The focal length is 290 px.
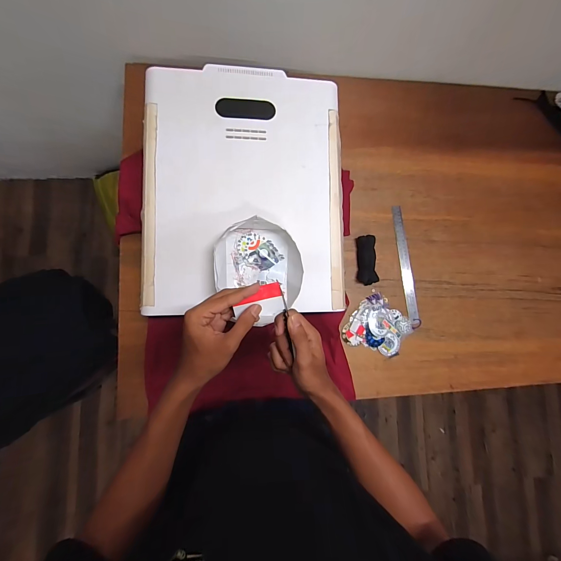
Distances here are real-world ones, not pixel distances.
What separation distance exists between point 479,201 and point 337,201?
51.7 centimetres

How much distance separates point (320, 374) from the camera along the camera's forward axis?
0.407 meters

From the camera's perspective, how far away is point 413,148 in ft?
2.804

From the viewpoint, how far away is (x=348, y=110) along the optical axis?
829mm

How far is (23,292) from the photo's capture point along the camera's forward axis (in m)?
0.872

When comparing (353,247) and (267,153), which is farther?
(353,247)

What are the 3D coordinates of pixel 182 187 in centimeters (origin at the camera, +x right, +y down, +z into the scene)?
(-19.4, -18.5, 58.1)

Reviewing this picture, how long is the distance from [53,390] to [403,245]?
1.181 meters

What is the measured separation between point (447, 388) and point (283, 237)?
62.6 cm

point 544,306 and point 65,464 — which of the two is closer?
point 544,306

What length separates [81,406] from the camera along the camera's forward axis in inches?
53.53

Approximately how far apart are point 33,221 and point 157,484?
166.1 cm

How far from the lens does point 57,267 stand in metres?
1.489

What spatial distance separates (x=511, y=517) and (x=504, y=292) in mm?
1671

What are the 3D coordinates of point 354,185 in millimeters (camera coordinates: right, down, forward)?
(203, -262, 806)

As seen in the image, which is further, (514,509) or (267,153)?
(514,509)

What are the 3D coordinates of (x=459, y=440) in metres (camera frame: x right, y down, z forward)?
(0.992, 0.886, 1.623)

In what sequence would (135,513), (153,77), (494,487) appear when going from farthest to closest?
1. (494,487)
2. (153,77)
3. (135,513)

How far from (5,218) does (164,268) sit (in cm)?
150.3

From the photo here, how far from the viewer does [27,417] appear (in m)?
0.908

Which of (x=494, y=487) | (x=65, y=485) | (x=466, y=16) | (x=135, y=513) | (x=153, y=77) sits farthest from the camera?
(x=494, y=487)

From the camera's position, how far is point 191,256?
22.42 inches

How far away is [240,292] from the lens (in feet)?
1.251
